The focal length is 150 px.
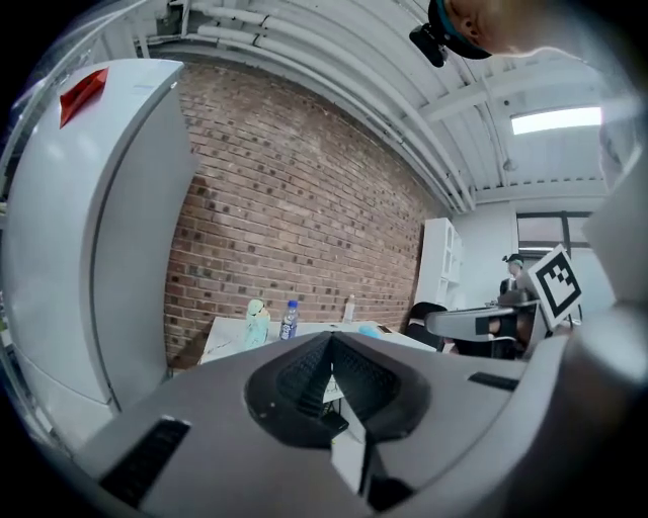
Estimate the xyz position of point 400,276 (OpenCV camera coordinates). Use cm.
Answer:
(77.2, 18.7, 148.7)

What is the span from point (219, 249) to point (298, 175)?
0.645 m

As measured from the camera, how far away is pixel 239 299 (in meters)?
0.768

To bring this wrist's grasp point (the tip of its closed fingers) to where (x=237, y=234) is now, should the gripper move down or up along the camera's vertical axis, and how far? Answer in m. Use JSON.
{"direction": "up", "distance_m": 0.185}

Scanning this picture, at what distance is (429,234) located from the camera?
1549mm

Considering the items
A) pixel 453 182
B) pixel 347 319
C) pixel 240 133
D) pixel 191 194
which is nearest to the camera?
pixel 191 194

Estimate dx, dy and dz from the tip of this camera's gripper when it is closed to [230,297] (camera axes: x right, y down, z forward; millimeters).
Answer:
(-526, 161, 634)

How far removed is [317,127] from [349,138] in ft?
1.012

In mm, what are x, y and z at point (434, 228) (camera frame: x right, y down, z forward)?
(1236, -347, 1508)

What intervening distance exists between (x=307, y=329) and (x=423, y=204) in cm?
196.9

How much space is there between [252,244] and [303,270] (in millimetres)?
342

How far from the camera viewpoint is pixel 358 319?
1214 millimetres

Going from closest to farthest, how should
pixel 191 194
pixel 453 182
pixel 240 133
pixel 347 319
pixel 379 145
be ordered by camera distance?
pixel 191 194 < pixel 240 133 < pixel 347 319 < pixel 379 145 < pixel 453 182

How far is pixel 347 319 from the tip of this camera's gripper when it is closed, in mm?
1067

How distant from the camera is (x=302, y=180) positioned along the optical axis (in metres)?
0.917

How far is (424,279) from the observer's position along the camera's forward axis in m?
1.502

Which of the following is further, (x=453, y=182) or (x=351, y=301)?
(x=453, y=182)

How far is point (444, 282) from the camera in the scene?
147.8 centimetres

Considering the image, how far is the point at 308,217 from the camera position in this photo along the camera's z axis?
0.952m

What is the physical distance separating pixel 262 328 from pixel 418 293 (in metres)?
1.630

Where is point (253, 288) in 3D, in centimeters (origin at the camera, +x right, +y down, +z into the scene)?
(-40.4, 17.0, 80.7)

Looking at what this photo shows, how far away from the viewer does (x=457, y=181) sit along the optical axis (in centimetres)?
149.4

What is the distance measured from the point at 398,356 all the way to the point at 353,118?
5.653ft

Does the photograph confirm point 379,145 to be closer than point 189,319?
No

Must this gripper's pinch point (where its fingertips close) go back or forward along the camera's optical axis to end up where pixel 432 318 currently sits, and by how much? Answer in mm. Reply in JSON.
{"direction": "forward", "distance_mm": 51}

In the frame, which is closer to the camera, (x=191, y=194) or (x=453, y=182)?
(x=191, y=194)

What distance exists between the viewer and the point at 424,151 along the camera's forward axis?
125.8 cm
